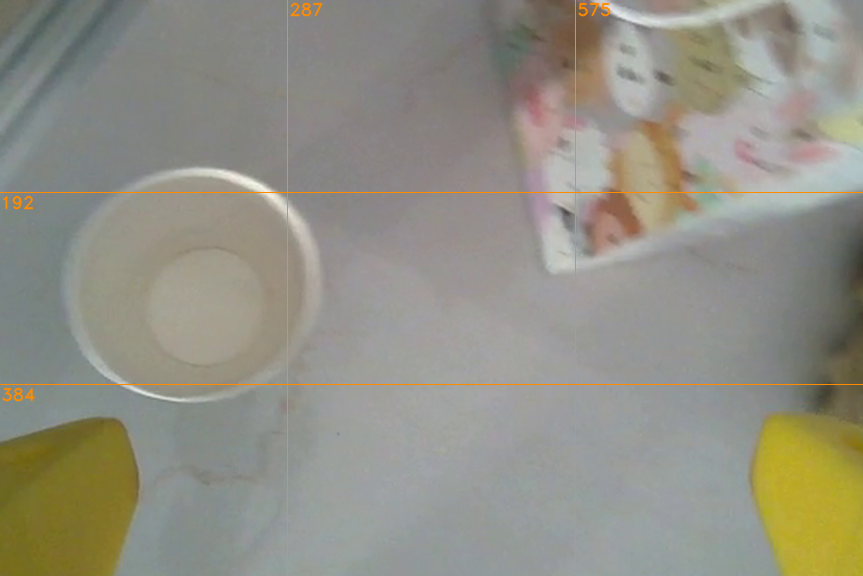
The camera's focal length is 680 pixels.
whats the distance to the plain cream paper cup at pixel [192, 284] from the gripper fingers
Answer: 28.5 centimetres
